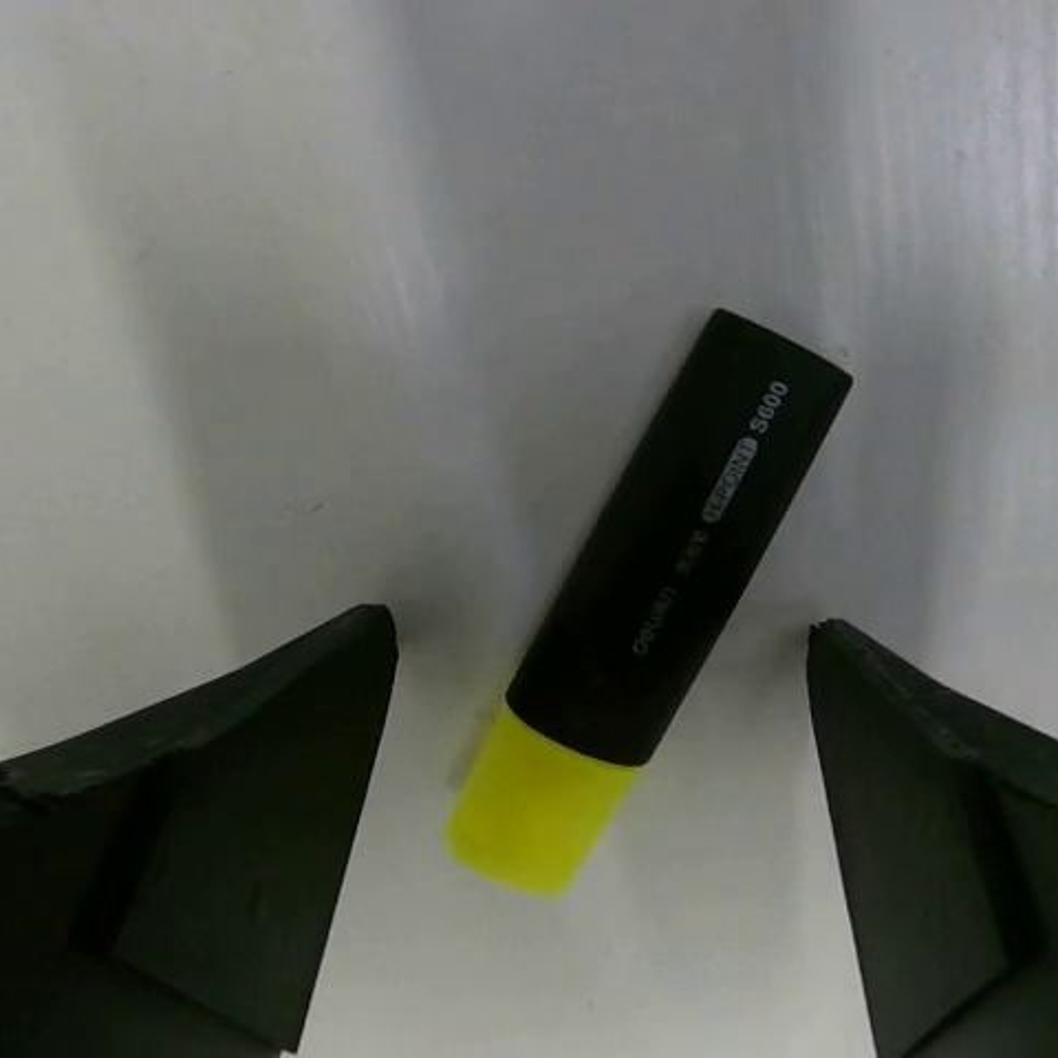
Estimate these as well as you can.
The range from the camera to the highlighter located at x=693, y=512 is 5.2 inches.
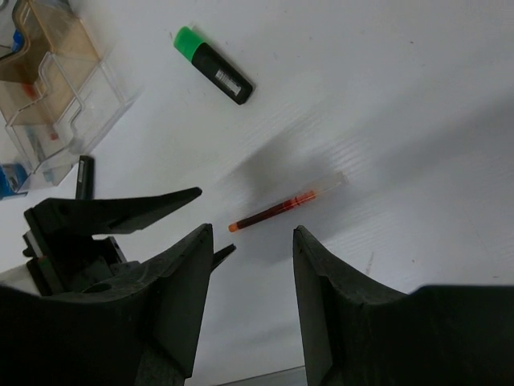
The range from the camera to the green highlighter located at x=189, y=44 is 13.0 inches.
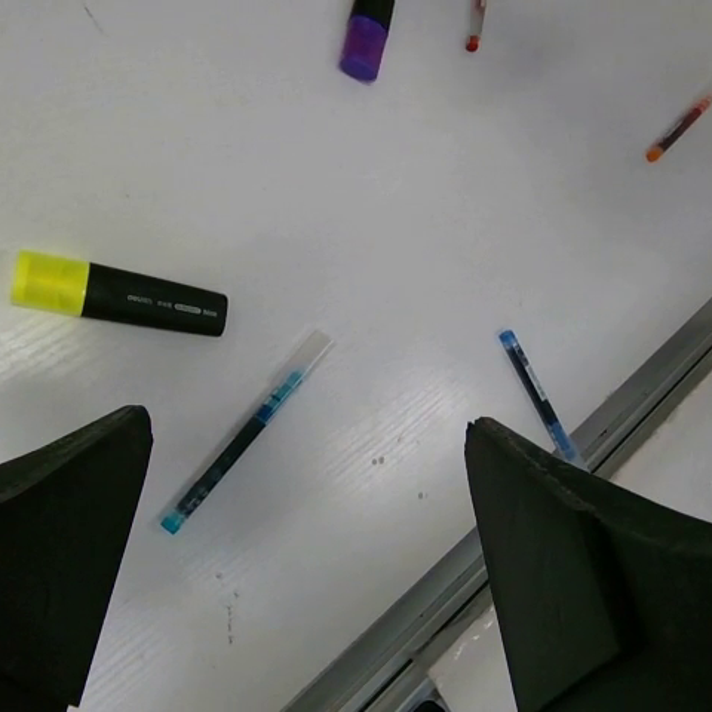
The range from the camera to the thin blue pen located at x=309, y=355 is 13.8 inches.
